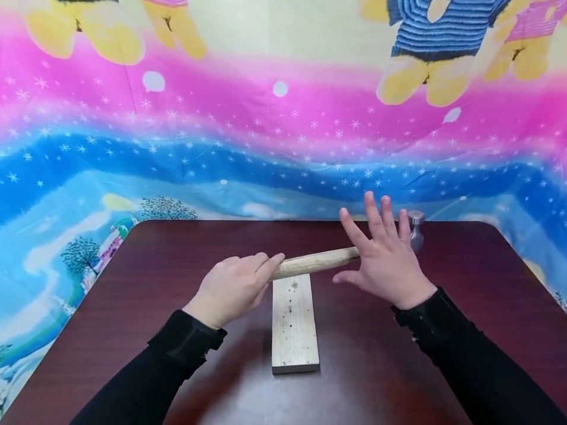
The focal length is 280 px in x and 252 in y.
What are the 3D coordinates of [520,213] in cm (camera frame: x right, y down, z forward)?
(60.9, 0.4, 66.6)

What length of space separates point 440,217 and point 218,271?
2.156ft

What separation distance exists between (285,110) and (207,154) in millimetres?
240

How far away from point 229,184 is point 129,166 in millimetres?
226

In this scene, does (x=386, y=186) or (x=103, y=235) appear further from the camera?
(x=103, y=235)

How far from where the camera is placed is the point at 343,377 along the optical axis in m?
0.472

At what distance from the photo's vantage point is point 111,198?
738 mm

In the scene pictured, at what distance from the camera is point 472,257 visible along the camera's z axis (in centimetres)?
71.9

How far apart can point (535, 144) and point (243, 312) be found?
2.452 ft

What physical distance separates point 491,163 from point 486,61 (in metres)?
0.259

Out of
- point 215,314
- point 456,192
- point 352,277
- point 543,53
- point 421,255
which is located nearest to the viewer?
point 215,314

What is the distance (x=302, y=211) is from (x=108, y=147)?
1.544 feet

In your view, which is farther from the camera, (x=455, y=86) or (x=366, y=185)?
(x=366, y=185)

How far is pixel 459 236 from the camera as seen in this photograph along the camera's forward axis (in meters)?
0.816

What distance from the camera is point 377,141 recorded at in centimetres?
59.7

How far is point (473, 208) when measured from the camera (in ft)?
2.420

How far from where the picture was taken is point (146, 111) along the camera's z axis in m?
0.577

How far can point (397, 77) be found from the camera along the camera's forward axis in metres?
0.479

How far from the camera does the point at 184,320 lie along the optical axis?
364mm

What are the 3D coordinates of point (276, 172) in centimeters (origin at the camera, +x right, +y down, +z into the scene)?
(-1.4, -10.2, 64.5)

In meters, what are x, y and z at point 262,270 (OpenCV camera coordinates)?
(-0.029, 0.090, 0.393)

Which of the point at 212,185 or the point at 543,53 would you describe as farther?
the point at 212,185

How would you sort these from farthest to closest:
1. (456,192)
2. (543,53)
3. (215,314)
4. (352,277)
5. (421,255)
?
(421,255), (456,192), (543,53), (352,277), (215,314)
